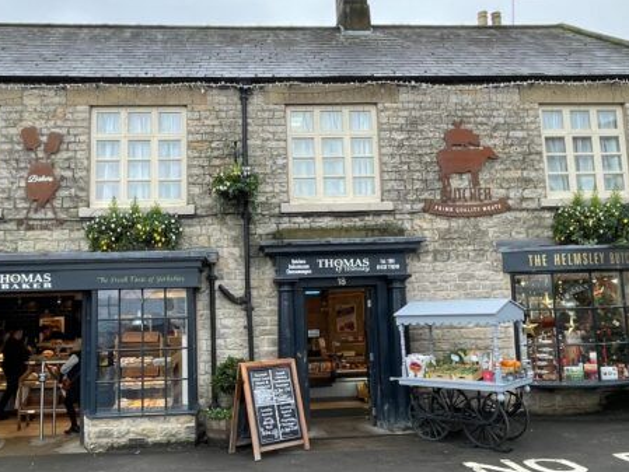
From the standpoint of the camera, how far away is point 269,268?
399 inches

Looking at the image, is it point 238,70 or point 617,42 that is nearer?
point 238,70

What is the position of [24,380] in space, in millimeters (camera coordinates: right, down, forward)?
(-5062, 2516, 10802)

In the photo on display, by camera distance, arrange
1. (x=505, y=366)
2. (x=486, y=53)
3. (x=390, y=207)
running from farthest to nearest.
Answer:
(x=486, y=53) > (x=390, y=207) > (x=505, y=366)

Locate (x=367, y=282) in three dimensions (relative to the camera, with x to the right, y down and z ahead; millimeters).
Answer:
(859, 747, 10218)

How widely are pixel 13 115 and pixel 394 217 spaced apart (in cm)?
651

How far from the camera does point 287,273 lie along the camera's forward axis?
997cm

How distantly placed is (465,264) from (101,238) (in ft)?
19.5

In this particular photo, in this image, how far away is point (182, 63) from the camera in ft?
36.5

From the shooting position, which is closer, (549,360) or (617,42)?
(549,360)

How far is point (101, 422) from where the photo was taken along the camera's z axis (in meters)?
8.91

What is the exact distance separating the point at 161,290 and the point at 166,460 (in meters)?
2.43

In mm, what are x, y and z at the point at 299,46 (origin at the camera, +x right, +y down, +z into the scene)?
(-309, -3751, 12302)

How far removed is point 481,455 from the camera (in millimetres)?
8241

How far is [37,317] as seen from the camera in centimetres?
1270

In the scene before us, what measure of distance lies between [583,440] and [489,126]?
521 centimetres

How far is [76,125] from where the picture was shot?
10.1 metres

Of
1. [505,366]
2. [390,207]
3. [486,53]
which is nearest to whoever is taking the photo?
[505,366]

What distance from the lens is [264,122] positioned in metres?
10.5

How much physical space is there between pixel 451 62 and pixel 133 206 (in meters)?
6.40

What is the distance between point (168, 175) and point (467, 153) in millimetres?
5084

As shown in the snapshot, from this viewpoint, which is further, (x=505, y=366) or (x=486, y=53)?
(x=486, y=53)

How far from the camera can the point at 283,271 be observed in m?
9.98
